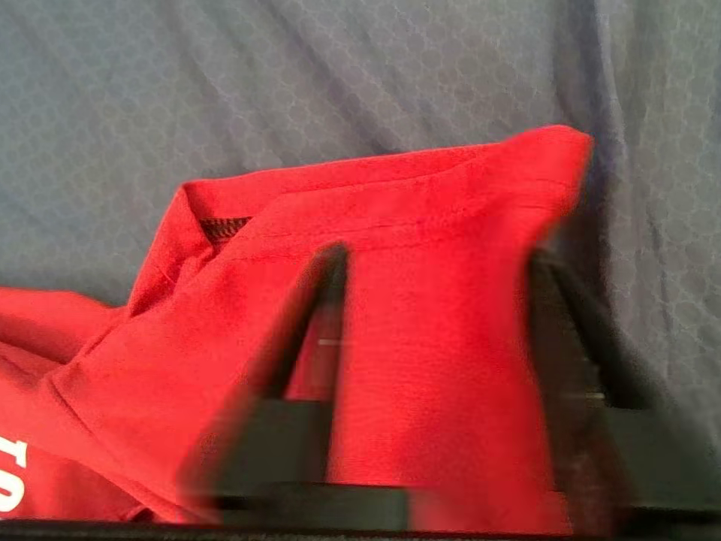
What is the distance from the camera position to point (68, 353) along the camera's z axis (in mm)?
189

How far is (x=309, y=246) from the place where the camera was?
0.144m

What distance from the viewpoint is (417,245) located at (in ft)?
0.440

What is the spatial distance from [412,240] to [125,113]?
128 mm

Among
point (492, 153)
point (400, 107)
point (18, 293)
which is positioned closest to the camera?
point (492, 153)

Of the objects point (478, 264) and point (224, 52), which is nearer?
point (478, 264)

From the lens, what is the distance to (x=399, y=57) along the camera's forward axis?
15.7 centimetres

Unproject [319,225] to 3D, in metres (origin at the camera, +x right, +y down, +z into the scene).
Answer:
(-0.012, -0.013, 0.143)

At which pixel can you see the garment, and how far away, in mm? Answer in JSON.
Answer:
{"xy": [429, 219], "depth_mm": 133}

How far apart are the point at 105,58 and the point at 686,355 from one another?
22.8 cm

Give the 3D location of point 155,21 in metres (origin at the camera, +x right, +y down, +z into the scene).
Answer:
(-0.077, -0.094, 0.187)

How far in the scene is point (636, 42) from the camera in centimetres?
13.5

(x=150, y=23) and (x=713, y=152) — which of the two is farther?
(x=150, y=23)

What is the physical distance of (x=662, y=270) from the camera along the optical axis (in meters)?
0.136

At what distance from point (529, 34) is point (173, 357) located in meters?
0.148

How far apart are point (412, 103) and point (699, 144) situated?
0.287 ft

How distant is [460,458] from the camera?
126 millimetres

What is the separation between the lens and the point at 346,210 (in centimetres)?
14.1
